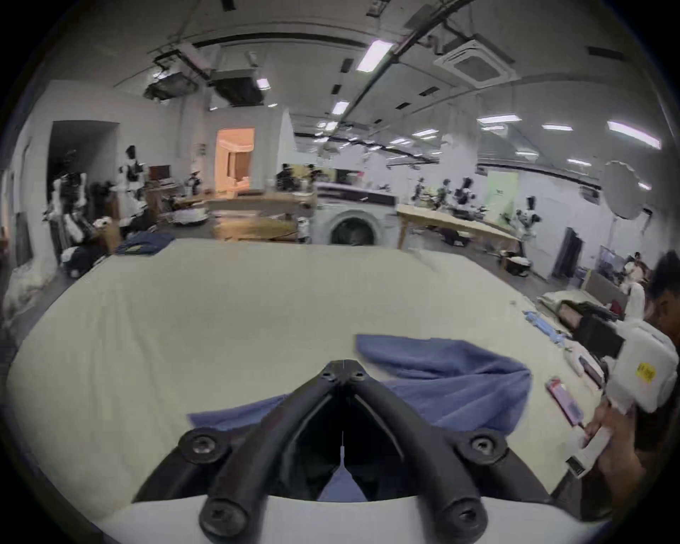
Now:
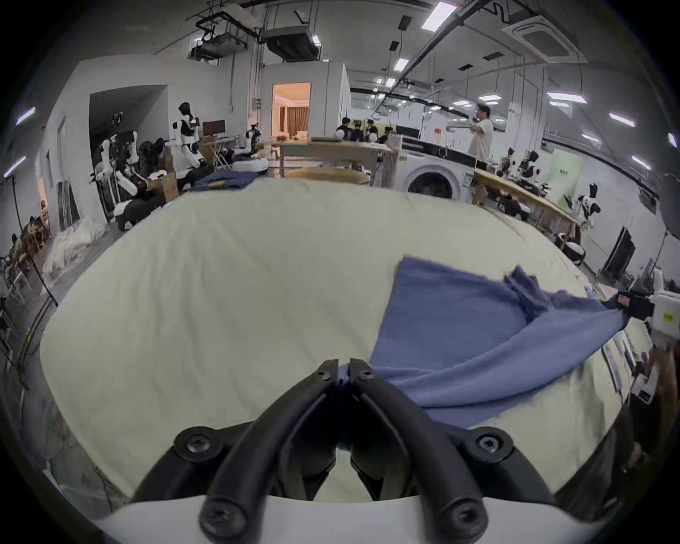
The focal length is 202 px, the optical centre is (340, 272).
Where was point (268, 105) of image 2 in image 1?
[212, 151]
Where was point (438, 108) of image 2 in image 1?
[377, 148]
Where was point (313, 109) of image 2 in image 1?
[257, 154]
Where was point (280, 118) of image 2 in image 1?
[227, 163]
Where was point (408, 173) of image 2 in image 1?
[327, 221]
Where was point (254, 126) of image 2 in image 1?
[195, 175]
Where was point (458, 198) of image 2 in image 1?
[381, 240]
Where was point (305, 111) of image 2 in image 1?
[249, 156]
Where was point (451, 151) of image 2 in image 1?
[371, 194]
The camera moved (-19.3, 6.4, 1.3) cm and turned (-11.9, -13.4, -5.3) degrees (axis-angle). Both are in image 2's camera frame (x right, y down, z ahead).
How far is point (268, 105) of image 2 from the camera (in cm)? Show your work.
In image 1: (212, 151)
Lens distortion: too large to triangulate
Depth by eye ≈ 429.0 cm
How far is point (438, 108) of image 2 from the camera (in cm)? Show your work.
In image 1: (377, 148)
Lens distortion: too large to triangulate
Depth by eye ≈ 503.1 cm
